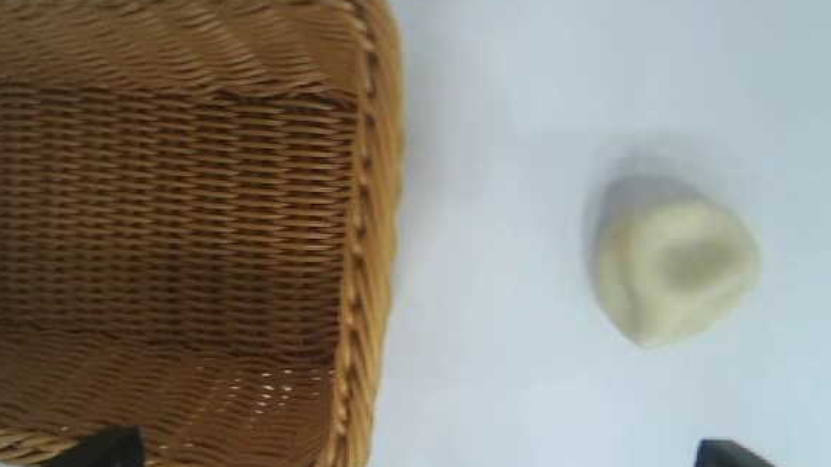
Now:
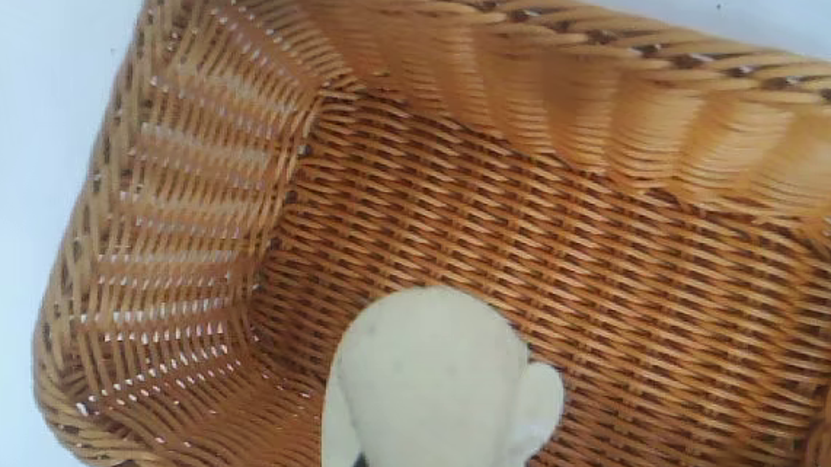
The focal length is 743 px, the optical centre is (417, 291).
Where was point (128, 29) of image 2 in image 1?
out of view
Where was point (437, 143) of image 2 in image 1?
[62, 106]
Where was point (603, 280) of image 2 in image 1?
[205, 176]
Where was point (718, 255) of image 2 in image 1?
[275, 130]
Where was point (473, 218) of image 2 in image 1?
[105, 158]
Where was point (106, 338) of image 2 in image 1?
out of view
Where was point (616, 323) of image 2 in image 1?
[223, 207]
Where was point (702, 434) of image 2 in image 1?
[302, 270]
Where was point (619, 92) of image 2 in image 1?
[102, 22]
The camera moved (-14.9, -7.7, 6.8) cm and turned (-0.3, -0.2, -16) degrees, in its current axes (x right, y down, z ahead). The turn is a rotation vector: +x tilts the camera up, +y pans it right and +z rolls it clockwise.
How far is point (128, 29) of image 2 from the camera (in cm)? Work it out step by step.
Same point in image 1: out of view, so can't triangulate
Depth ≈ 34.9 cm
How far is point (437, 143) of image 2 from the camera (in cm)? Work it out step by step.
Same point in image 1: (62, 106)
Lens distortion: small
Corrected for the turn = (62, 106) rotated by (0.3, 0.2, 16) degrees = (130, 12)
Disparity in x = 130 - 437 = -307 px
Pixels from centre = 130 - 417 = -287 px
Depth = (focal length · move right - pixels from centre · move ahead) / disparity = (743 · (-14.9) - (-287) · 6.8) / (-307) = (-11070.7 - (-1951.6)) / (-307) = -9119.1 / (-307) = 29.7 cm
